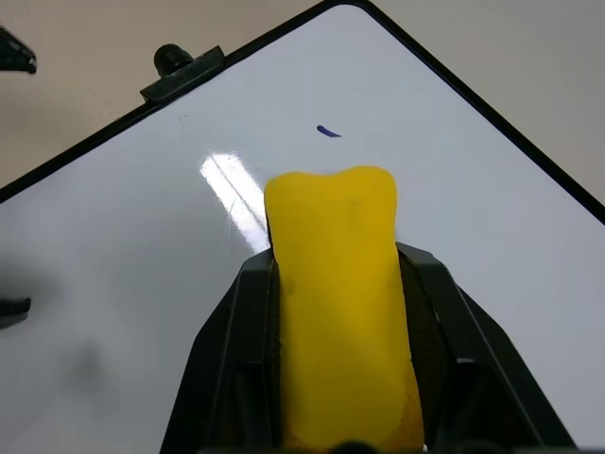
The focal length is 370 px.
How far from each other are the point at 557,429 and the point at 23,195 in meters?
0.146

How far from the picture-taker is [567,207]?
0.119 metres

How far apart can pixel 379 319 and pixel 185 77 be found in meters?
0.103

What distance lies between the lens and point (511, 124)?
0.428ft

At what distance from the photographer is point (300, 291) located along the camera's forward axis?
0.273ft

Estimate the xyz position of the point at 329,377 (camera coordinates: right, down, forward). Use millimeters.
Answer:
(6, 30, 75)

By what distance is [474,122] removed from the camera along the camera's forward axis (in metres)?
0.130

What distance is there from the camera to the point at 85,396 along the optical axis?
97 millimetres

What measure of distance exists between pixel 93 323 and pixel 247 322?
0.203ft

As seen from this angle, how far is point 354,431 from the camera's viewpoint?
7.2 centimetres

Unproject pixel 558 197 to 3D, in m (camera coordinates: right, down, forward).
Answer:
(0.085, -0.010, 0.120)

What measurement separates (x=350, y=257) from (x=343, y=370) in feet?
0.081

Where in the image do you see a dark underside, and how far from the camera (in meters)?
(343, 303), 0.081 meters

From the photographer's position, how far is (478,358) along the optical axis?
0.200 ft

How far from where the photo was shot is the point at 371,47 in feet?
0.451

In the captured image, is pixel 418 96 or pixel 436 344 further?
pixel 418 96

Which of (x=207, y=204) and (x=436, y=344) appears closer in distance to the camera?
(x=436, y=344)
